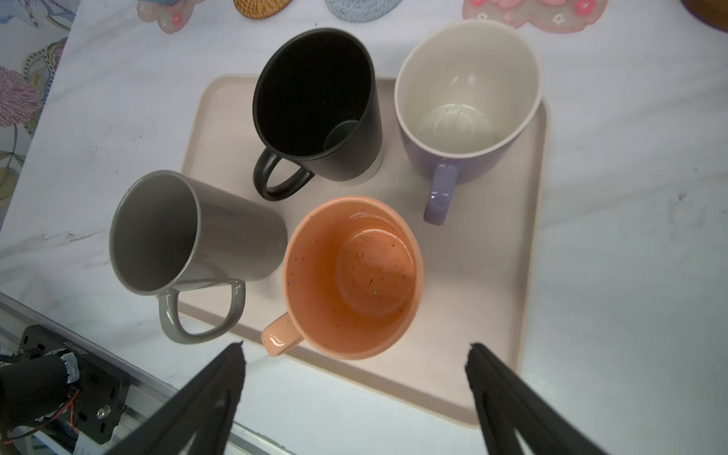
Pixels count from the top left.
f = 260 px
Question: Is 200 millimeters more than the distance from the fingertips to the orange mug seen at (350, 276)?
Answer: yes

